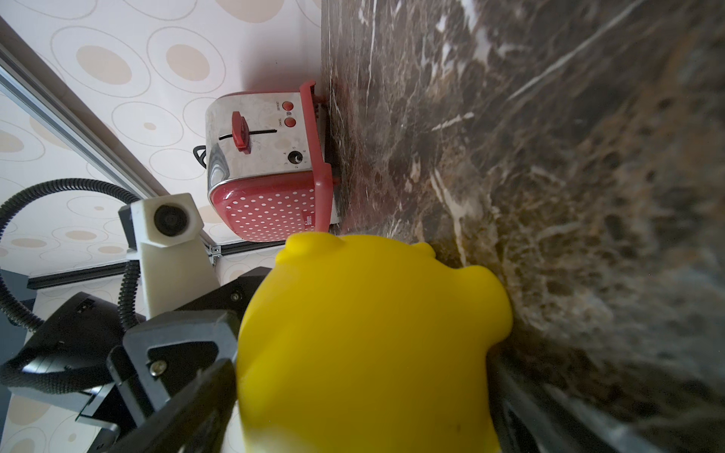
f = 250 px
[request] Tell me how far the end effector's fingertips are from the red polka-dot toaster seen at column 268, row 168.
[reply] 0.311 m.
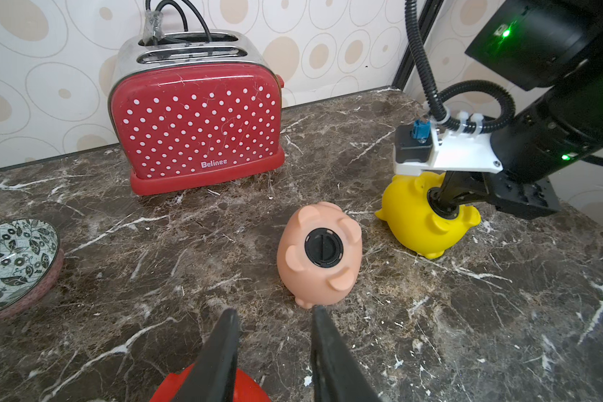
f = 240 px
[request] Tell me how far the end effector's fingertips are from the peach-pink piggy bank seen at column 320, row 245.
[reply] 0.191 m.
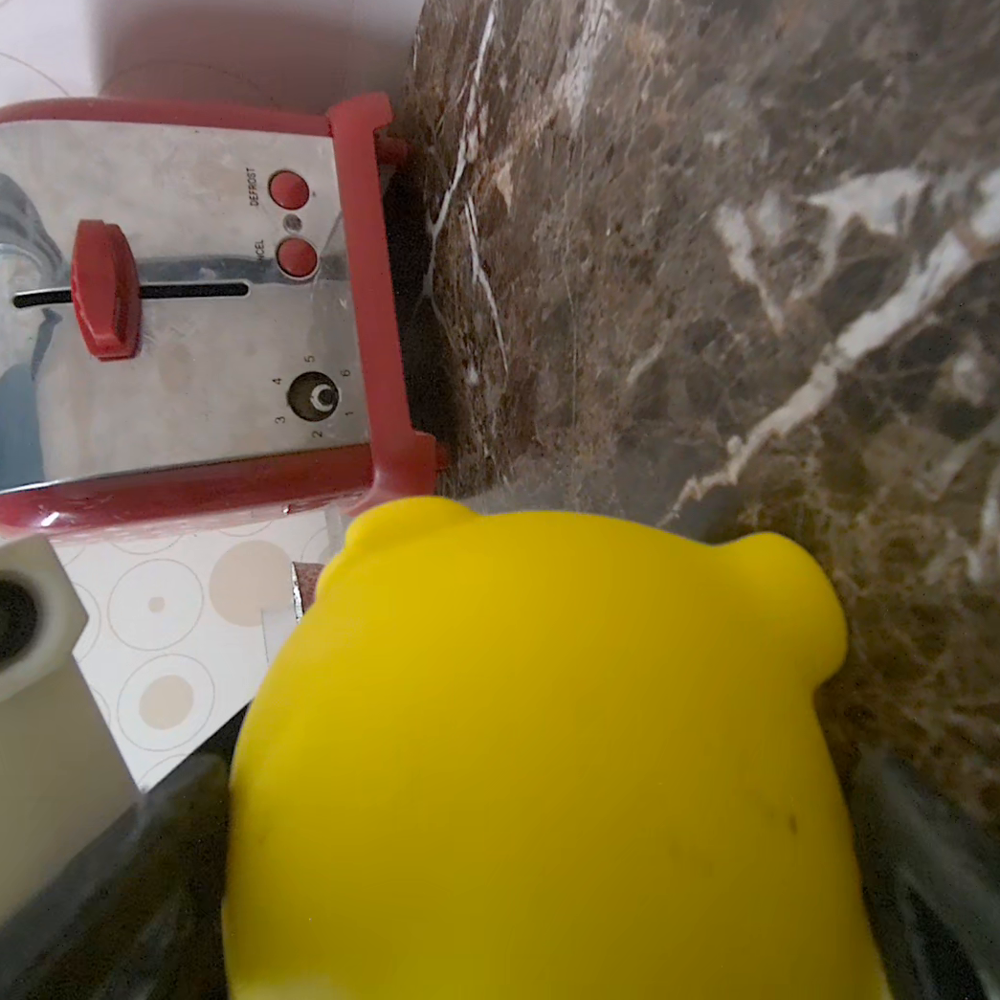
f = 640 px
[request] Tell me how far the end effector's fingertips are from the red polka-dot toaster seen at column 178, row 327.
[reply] 0.231 m.
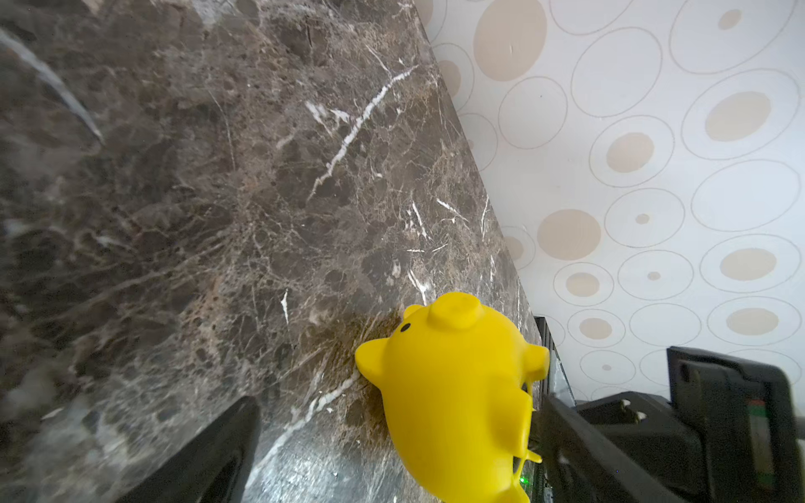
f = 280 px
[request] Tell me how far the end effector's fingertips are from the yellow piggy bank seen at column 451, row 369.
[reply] 0.063 m.
